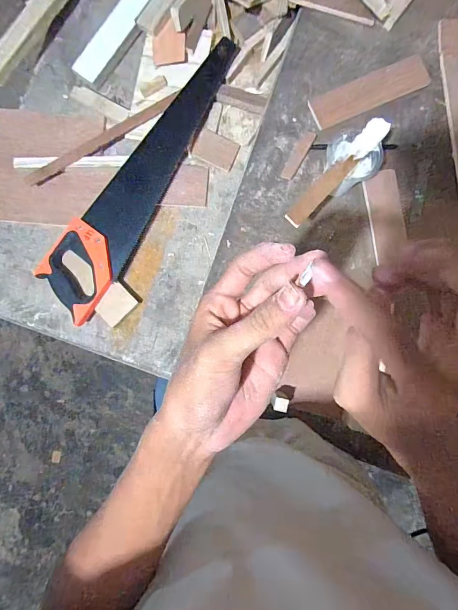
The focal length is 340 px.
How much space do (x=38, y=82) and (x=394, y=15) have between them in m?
0.602

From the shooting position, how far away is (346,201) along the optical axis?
1.769 feet

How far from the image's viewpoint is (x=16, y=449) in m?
1.440

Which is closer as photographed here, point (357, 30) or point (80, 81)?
point (357, 30)

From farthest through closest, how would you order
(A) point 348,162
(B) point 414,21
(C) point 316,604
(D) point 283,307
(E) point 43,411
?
(E) point 43,411, (B) point 414,21, (A) point 348,162, (C) point 316,604, (D) point 283,307

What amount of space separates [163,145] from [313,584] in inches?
23.93

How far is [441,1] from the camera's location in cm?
55.0

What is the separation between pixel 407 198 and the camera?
0.532 m

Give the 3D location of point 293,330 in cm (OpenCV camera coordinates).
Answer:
(4.6, 1.9, 24.8)

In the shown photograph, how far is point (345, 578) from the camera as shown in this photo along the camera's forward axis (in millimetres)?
241

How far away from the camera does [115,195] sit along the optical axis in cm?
57.4

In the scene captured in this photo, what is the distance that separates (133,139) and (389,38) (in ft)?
1.446

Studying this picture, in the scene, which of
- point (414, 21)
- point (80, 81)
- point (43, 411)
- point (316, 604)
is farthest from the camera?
point (43, 411)

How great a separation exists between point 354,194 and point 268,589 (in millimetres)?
506

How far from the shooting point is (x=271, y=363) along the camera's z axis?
23.8 cm

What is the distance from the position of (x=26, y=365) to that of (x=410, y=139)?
1.516 meters

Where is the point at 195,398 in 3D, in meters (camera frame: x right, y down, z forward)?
(-0.021, 0.057, 0.211)

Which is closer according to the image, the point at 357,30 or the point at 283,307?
the point at 283,307

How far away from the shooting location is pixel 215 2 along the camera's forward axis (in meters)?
0.602

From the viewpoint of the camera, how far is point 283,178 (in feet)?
1.786

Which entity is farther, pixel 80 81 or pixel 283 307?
pixel 80 81

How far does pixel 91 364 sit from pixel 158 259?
975mm

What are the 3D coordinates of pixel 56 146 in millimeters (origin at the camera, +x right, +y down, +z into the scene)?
(-307, -282, 611)
